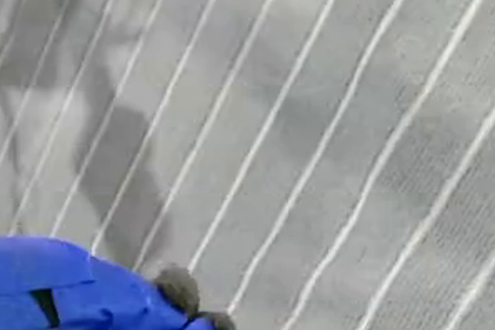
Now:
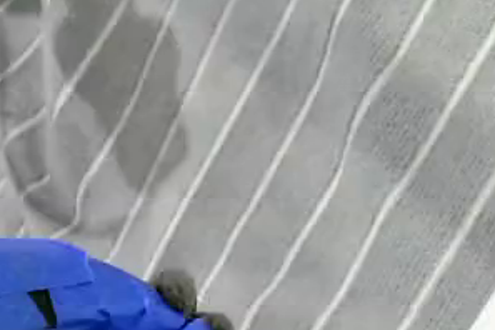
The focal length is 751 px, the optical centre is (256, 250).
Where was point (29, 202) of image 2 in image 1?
hidden
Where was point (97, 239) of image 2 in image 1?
hidden
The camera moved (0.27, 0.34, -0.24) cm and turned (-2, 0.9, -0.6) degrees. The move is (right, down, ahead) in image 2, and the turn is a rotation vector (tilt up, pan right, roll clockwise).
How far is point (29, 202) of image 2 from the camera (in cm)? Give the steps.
In image 1: hidden, so can't triangulate
Estimated depth ≈ 29.4 cm
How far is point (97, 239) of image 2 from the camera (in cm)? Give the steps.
In image 1: hidden, so can't triangulate
Estimated depth ≈ 27.8 cm
